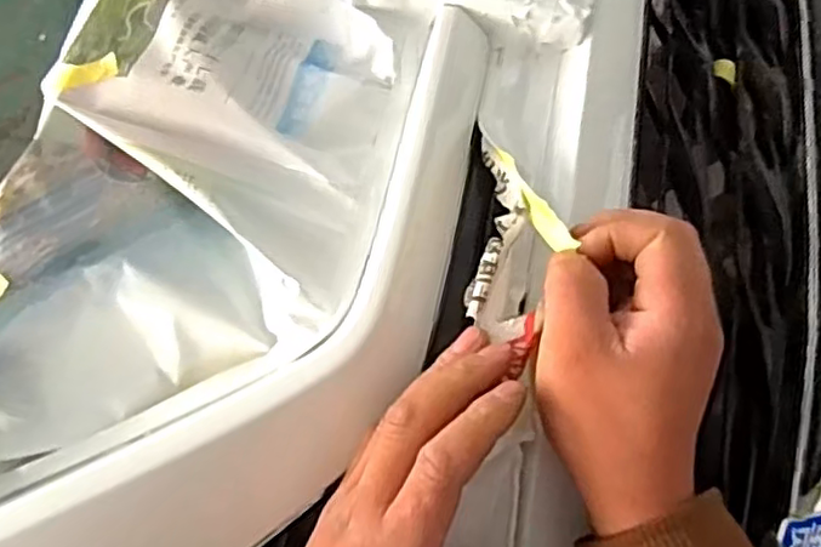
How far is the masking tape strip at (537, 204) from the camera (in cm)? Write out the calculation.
Edges: (485, 151), (565, 252)
Physical size ≈ 7.0 cm
Apparent size = √((565 - 485)² + (252 - 151)²) = 129 px
Focal length ≈ 740 px
Distance from the camera = focal length · physical size / apparent size = 740 · 7.0 / 129 = 40.2 cm
